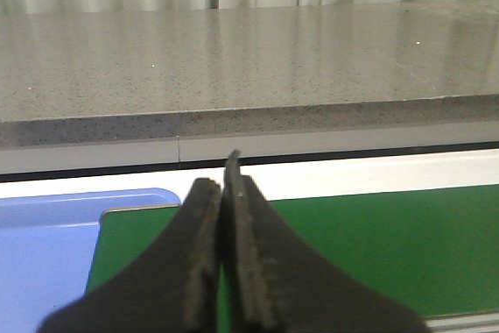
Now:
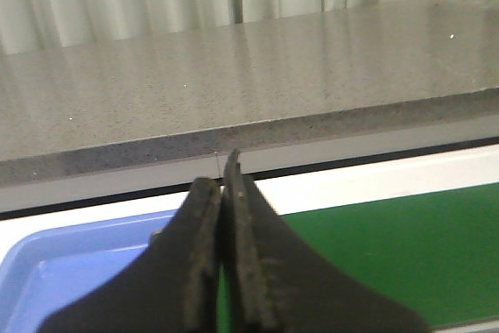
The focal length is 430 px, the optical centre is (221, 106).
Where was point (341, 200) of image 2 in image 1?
[297, 193]
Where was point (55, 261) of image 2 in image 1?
[0, 233]
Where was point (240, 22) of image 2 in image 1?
[215, 8]
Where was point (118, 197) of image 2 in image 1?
[71, 173]
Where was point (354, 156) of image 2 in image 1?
[313, 151]
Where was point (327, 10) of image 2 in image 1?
[302, 5]
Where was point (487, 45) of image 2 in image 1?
[450, 55]
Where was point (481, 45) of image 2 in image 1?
[444, 54]
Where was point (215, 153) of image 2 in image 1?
[177, 137]
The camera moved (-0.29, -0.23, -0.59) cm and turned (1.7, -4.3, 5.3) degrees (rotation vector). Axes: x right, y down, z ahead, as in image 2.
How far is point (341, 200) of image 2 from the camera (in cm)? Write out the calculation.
Same point in image 1: (297, 193)
Lens distortion: small
With the camera's turn undone = (297, 193) rotated by (-1.7, 4.3, -5.3) degrees = (340, 199)
Disparity in x = 340 - 341 = -1 px, too small to triangulate
Depth by eye ≈ 55.5 cm
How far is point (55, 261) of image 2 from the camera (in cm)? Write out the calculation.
Same point in image 1: (0, 233)
Lens distortion: small
With the camera's turn undone = (0, 233) rotated by (-1.7, 4.3, -5.3) degrees = (50, 260)
Disparity in x = 50 - 55 = -5 px, too small to triangulate
Depth by eye ≈ 51.9 cm
